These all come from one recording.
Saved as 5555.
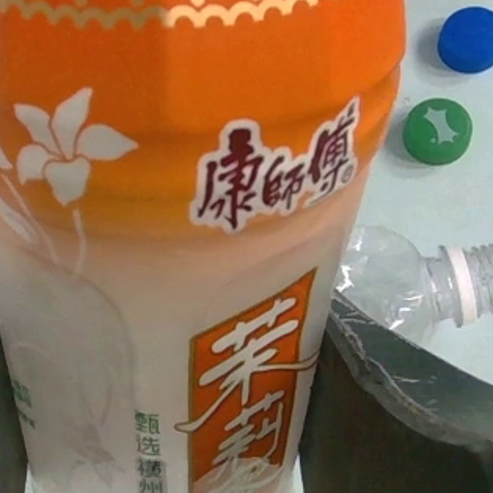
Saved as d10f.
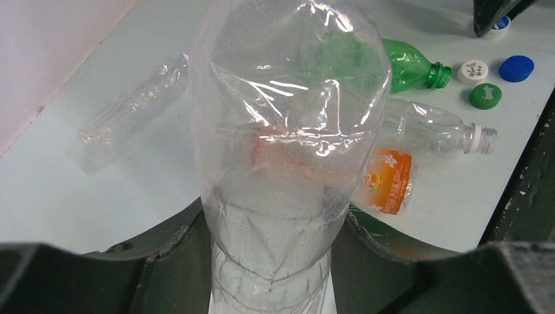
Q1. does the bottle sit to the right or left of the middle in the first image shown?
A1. left

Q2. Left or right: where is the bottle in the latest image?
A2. right

